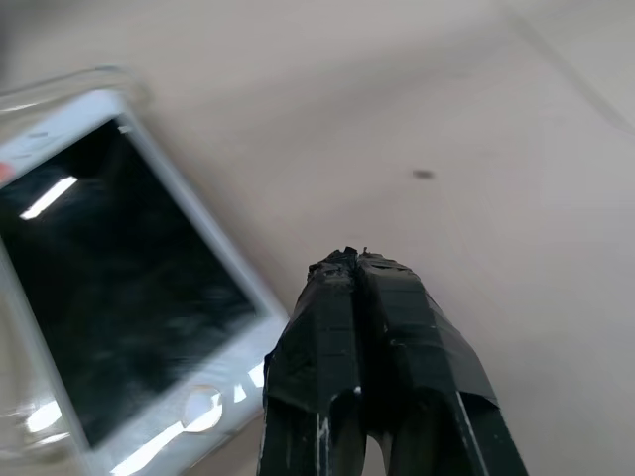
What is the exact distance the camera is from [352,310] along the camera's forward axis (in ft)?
0.22

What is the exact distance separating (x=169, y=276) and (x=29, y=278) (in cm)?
4.3

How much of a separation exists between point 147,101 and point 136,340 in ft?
0.28

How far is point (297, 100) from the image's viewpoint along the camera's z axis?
0.476 ft

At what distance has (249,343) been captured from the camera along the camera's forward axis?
0.348ft

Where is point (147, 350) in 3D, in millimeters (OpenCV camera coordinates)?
(-45, 31, 106)

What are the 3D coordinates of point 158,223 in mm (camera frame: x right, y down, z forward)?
(-49, -4, 123)

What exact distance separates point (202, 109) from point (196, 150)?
0.02 metres

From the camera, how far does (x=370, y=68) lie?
15.2cm

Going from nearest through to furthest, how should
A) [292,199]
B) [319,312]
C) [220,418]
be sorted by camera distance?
[319,312]
[220,418]
[292,199]

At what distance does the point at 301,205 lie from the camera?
0.12 meters

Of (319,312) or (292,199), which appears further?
(292,199)

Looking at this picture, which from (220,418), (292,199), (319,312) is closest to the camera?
(319,312)

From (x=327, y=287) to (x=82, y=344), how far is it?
77 mm

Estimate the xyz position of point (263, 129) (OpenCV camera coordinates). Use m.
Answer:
(-0.018, -0.038, 0.139)

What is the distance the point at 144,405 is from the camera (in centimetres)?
10.0

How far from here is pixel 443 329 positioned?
0.209 feet

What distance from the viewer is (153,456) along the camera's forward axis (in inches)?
3.77

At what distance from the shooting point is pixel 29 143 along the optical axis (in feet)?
0.44

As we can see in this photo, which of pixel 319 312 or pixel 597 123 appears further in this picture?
pixel 597 123

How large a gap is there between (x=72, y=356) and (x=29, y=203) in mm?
55

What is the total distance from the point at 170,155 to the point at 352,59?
3.14 inches
